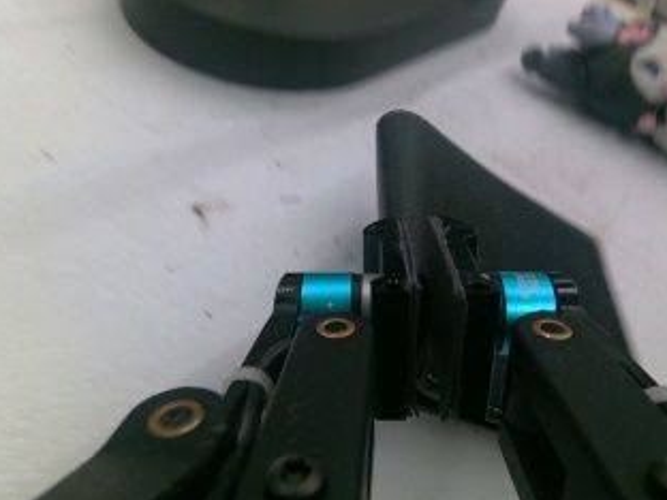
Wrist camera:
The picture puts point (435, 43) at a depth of 281 mm.
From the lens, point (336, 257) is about 169 mm away.
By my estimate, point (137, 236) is 158 mm from the camera.
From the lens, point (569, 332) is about 69 mm away.
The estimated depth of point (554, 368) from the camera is 61 mm.
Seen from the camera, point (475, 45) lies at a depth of 313 mm.
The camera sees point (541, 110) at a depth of 275 mm.
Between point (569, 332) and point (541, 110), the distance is 247 mm.
